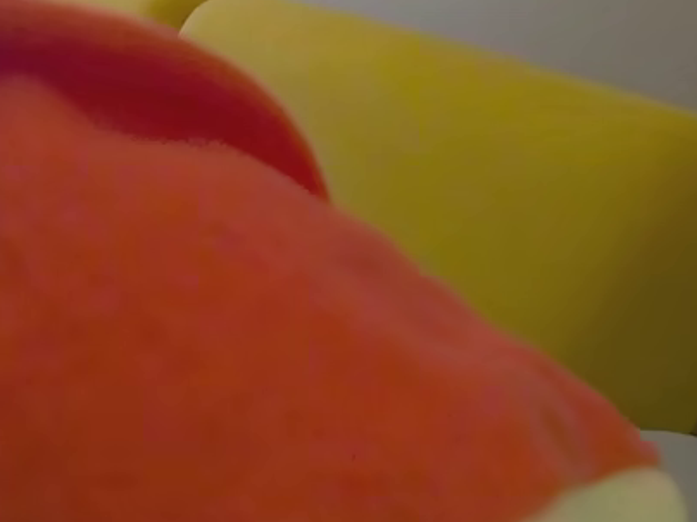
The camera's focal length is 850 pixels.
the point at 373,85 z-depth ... 129 centimeters
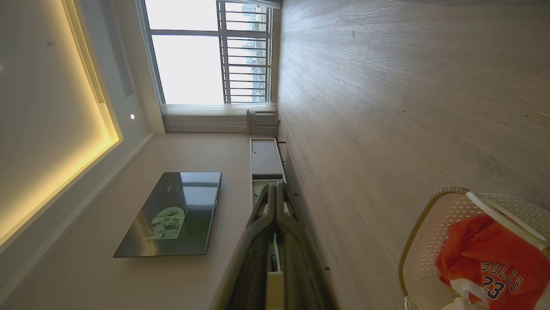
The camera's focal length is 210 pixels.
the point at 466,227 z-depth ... 37 centimeters
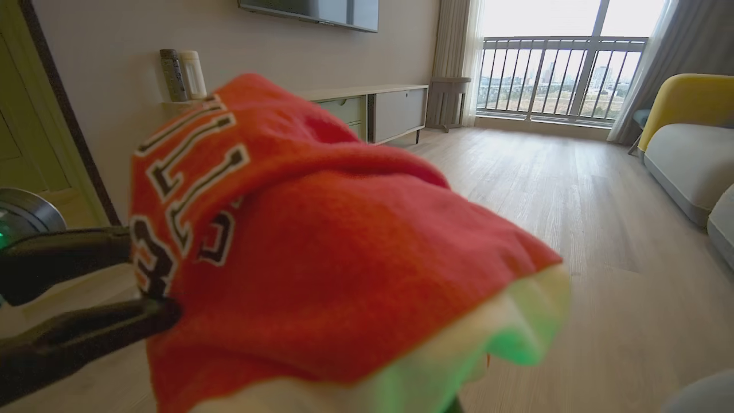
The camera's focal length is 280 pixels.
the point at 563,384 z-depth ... 61 centimeters
